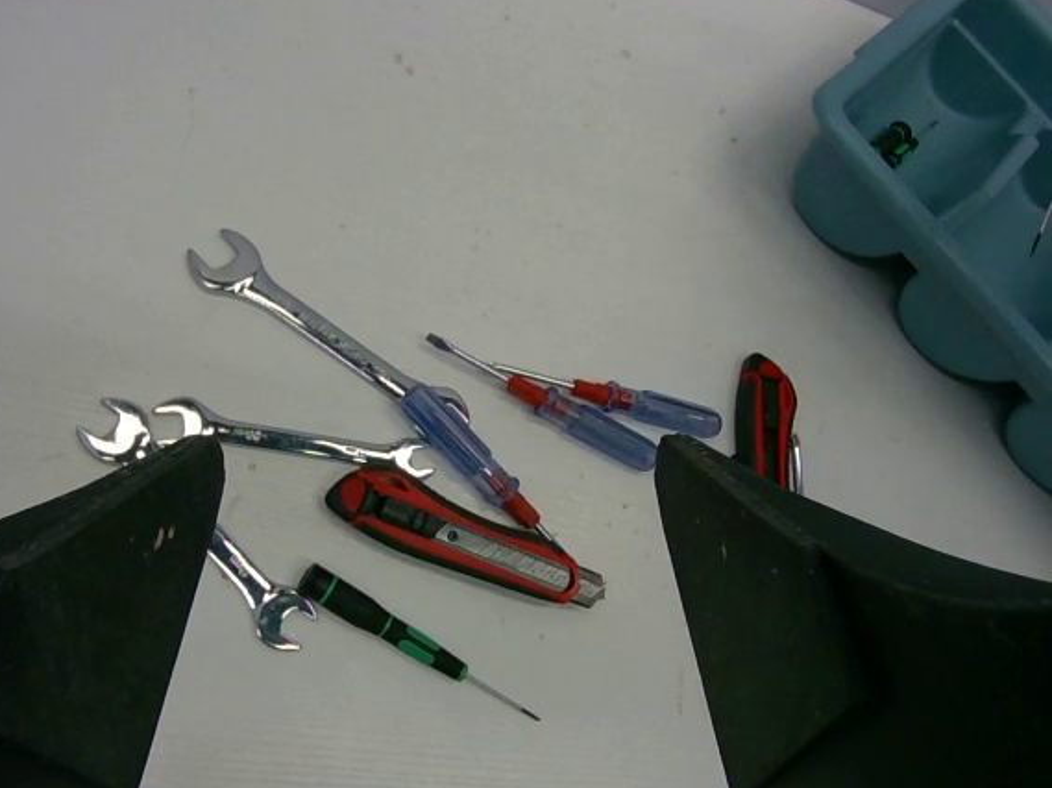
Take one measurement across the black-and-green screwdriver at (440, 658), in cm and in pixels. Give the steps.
Actual size: about 14.5 cm
Opposite edges: (304, 576), (537, 716)
Size in the image = sqrt((537 - 304)^2 + (716 - 576)^2) = 272 px
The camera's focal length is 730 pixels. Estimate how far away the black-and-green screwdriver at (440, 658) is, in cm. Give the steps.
Distance = focal length * actual size / size in the image = 730 * 14.5 / 272 = 38.9 cm
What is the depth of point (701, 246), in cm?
51.6
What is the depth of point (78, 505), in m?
0.102
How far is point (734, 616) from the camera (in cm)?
10.8
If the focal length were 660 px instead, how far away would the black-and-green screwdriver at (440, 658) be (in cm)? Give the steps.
Distance = focal length * actual size / size in the image = 660 * 14.5 / 272 = 35.2 cm
